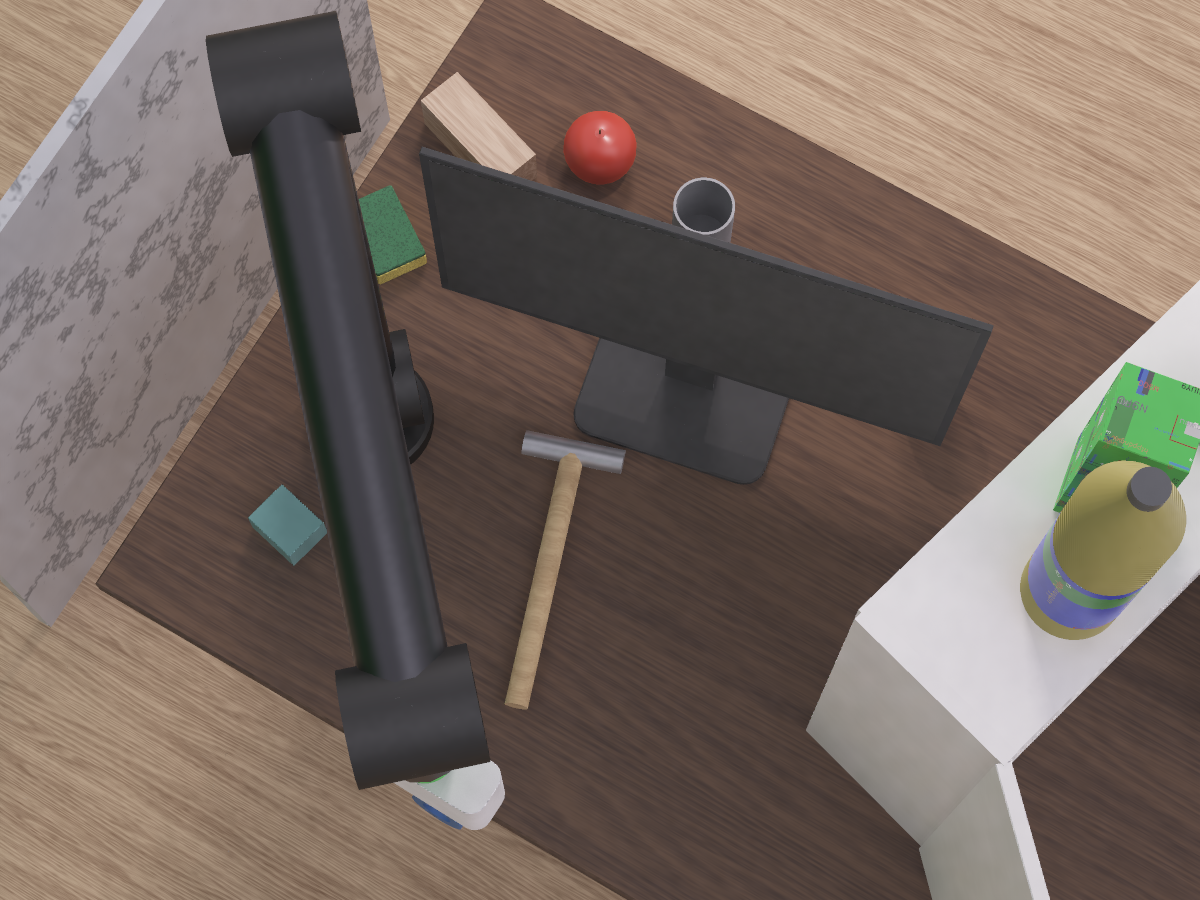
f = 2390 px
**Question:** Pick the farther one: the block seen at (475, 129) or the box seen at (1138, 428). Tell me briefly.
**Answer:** The farther one is the block.

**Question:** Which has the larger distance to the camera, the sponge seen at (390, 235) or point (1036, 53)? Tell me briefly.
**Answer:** Point (1036, 53) is the more distant one.

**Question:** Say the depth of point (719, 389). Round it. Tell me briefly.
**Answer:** It's roughly 9 ft from the lens.

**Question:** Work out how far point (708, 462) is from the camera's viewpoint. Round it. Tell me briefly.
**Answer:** About 9 ft from the camera.

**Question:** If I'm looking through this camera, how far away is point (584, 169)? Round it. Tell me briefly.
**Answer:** The camera is 9 ft from point (584, 169).

